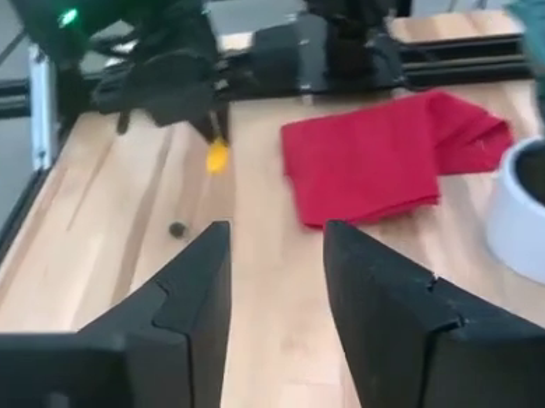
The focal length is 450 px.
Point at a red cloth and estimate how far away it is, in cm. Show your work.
Position in the image: (368, 157)
Endpoints: (291, 181), (509, 131)
Span in pixels = √((509 - 291)² + (181 - 131)²) = 224 px
Physical span ≈ 22.9 cm
Distance = focal length × physical span / span in pixels = 450 × 22.9 / 224 = 46.0 cm
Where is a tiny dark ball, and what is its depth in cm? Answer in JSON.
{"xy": [179, 228], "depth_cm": 43.8}
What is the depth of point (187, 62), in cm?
33.7
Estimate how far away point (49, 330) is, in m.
0.386
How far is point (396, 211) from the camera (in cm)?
40.4
